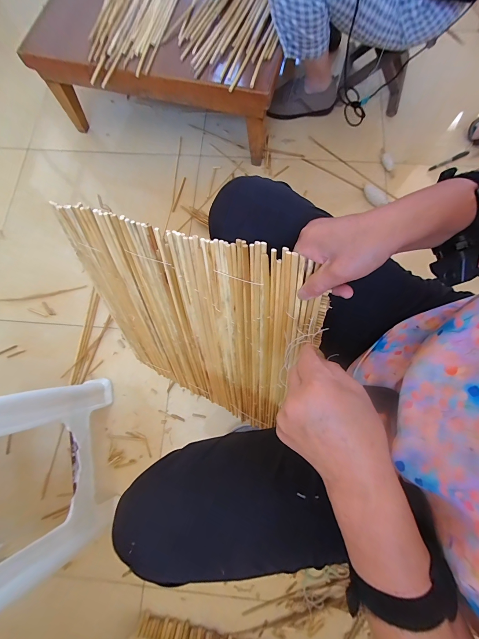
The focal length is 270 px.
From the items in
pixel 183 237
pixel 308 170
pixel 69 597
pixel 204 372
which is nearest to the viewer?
pixel 183 237

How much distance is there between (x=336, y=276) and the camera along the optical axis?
249 mm

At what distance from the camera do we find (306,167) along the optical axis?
0.863m

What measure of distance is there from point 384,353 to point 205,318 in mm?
244

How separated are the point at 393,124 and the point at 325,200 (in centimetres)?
37.5

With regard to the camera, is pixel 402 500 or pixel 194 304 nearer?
pixel 402 500

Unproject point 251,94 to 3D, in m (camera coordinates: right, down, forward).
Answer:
(0.029, -0.531, 0.638)

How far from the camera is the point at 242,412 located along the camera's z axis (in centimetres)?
53.4

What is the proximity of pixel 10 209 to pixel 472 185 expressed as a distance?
113.9 cm

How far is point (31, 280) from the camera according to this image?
80.0 cm

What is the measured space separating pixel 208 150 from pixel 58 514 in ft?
3.615

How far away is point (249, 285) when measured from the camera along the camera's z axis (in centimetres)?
32.4

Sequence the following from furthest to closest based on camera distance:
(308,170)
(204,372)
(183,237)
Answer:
(308,170) > (204,372) > (183,237)

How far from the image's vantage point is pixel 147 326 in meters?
0.521

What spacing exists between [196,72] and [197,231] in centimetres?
35.7

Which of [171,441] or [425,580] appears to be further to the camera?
[171,441]

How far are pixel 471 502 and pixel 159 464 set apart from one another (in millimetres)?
315

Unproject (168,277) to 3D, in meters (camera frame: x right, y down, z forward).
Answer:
(-0.101, -0.060, 0.386)

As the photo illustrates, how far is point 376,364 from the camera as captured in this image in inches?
13.25

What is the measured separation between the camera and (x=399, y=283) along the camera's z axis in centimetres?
52.7

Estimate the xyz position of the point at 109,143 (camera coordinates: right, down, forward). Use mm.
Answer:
(-438, -594, 911)

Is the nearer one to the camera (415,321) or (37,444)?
(415,321)

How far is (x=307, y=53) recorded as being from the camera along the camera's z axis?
2.249 feet
